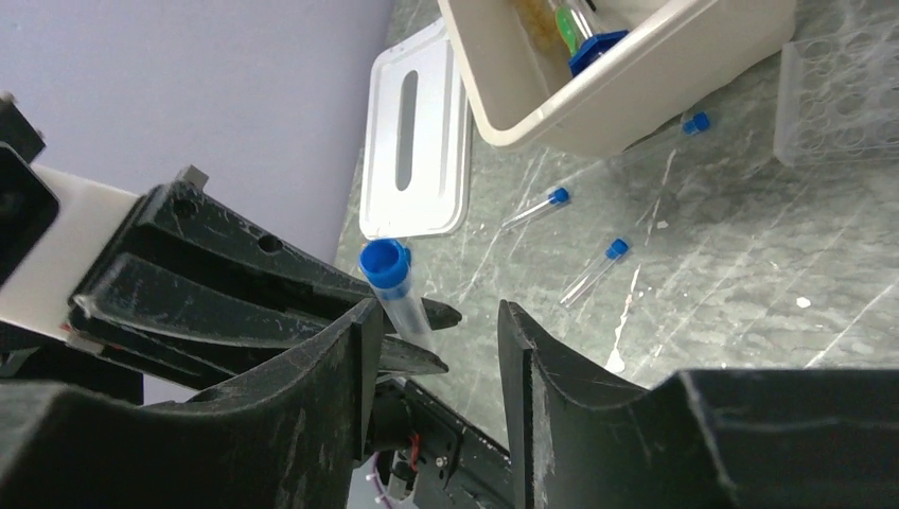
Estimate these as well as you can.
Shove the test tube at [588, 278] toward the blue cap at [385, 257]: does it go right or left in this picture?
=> left
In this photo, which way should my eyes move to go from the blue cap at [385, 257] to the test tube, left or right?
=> right
